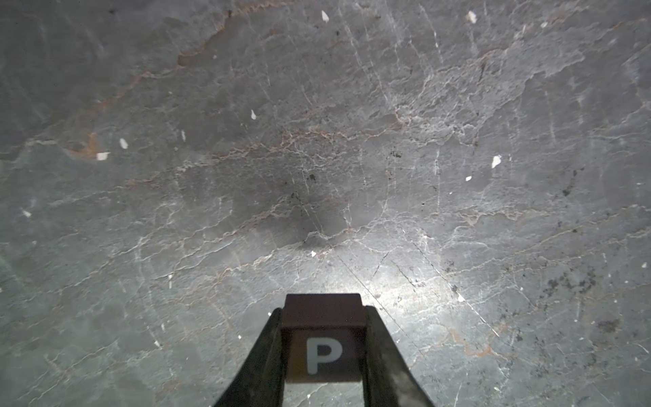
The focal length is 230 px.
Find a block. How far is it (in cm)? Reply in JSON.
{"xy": [322, 320], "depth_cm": 7.9}
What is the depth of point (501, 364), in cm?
14.1
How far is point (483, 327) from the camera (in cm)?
13.7
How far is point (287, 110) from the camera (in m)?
0.117
